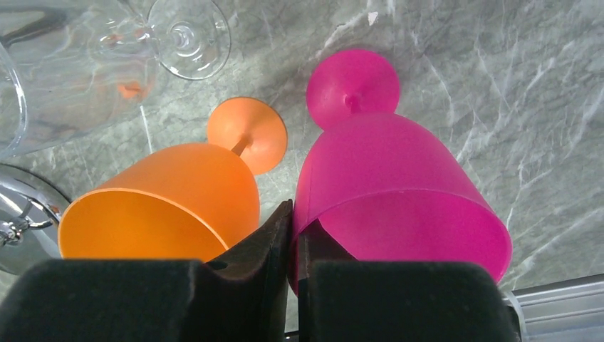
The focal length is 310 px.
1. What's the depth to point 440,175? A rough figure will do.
0.10 m
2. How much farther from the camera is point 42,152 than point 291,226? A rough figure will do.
0.19 m
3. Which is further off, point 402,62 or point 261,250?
point 402,62
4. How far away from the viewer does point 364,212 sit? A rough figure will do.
0.16 m
